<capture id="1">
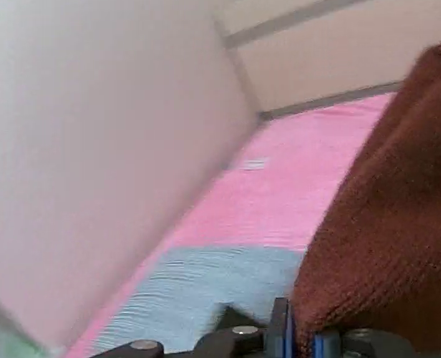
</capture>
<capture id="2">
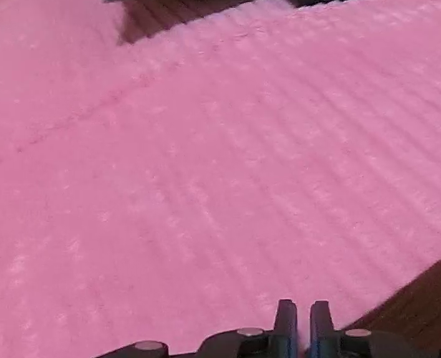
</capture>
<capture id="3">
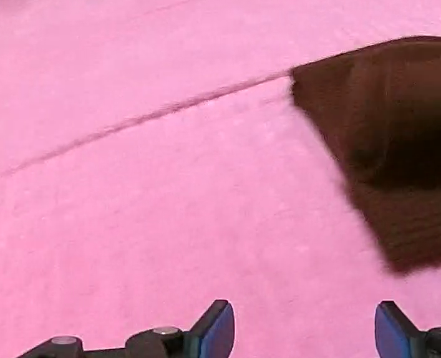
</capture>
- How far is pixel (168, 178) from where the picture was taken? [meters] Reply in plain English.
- From where the picture was taken, pixel (168, 178) is about 0.33 meters away.
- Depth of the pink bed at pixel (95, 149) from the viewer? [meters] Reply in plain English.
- Seen from the camera, the pink bed at pixel (95, 149) lies at a depth of 0.38 meters.
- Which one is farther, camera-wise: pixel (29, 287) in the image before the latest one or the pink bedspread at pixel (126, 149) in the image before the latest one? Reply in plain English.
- Between pixel (29, 287) in the image before the latest one and the pink bedspread at pixel (126, 149) in the image before the latest one, the more distant from the lens is the pink bedspread at pixel (126, 149) in the image before the latest one.
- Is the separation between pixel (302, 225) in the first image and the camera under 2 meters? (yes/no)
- Yes
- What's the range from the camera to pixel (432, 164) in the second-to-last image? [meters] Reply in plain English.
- Pixel (432, 164) in the second-to-last image is at a depth of 0.22 meters.
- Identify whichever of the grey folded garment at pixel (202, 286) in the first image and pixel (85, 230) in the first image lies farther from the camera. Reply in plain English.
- Comparing how far the grey folded garment at pixel (202, 286) in the first image and pixel (85, 230) in the first image are from the camera, the farther is pixel (85, 230) in the first image.
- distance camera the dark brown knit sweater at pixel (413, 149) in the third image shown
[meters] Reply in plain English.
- The dark brown knit sweater at pixel (413, 149) in the third image shown lies at roughly 0.27 meters from the camera.
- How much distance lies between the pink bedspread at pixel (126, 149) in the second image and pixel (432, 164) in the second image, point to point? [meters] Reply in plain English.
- The distance of the pink bedspread at pixel (126, 149) in the second image from pixel (432, 164) in the second image is about 0.17 meters.
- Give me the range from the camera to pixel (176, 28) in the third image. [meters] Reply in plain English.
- As far as I can tell, pixel (176, 28) in the third image is 0.57 meters from the camera.
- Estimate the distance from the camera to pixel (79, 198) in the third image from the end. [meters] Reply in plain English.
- The z-distance from the camera to pixel (79, 198) in the third image from the end is 1.22 meters.
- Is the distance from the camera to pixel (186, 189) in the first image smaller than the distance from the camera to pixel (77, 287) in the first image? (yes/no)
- No
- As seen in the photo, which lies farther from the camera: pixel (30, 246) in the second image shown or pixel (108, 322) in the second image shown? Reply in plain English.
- Of pixel (30, 246) in the second image shown and pixel (108, 322) in the second image shown, the one with the larger depth is pixel (30, 246) in the second image shown.
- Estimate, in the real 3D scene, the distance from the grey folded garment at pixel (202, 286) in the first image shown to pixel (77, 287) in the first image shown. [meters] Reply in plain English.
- distance from the grey folded garment at pixel (202, 286) in the first image shown to pixel (77, 287) in the first image shown is roughly 0.54 meters
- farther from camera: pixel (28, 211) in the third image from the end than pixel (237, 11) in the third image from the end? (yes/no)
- No
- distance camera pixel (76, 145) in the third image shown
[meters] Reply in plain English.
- From the lens, pixel (76, 145) in the third image shown is about 0.39 meters away.
